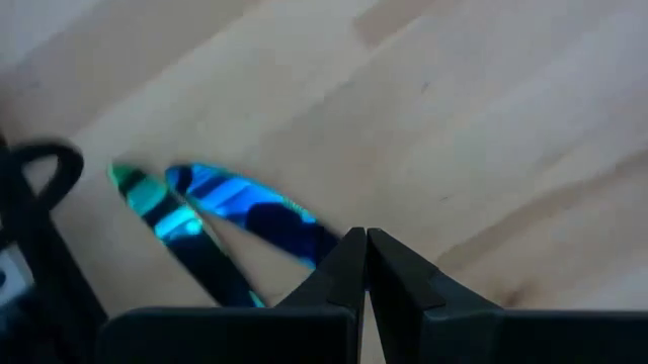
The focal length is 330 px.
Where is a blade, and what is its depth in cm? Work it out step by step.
Location: (172, 218)
Edge pixels: (170, 251), (203, 221)
Apparent span = √((203 − 170)² + (251 − 221)²) = 45 px
Actual span ≈ 2.1 cm
Depth = focal length × actual span ÷ apparent span = 330 × 2.1 ÷ 45 = 15.4 cm
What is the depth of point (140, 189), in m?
0.15
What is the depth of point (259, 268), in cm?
14.4
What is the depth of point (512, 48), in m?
0.13
